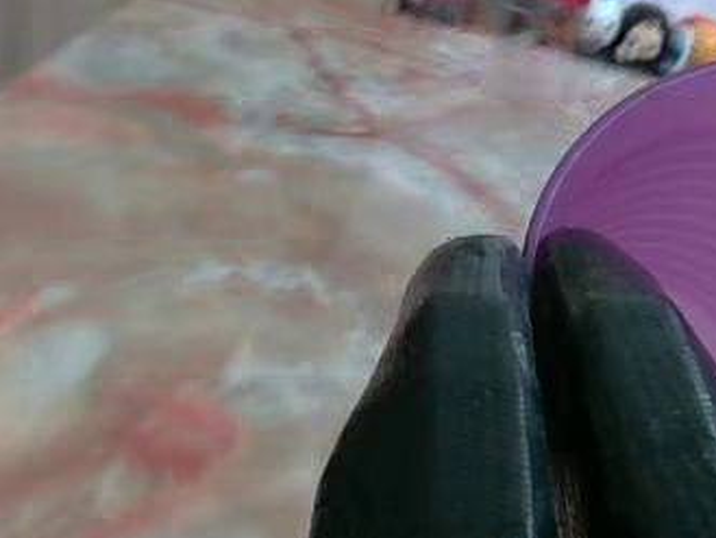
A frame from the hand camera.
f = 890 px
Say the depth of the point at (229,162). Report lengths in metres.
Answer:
It's about 0.470 m away.
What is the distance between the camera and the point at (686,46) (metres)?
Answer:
The point at (686,46) sits about 1.545 m away.
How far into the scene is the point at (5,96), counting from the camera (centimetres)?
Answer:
It's 48.3 cm away.
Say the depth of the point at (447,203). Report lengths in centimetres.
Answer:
48.0 cm.
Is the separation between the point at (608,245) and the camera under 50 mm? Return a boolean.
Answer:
False
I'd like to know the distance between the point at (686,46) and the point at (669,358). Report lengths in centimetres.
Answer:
Straight line: 164.2 cm.
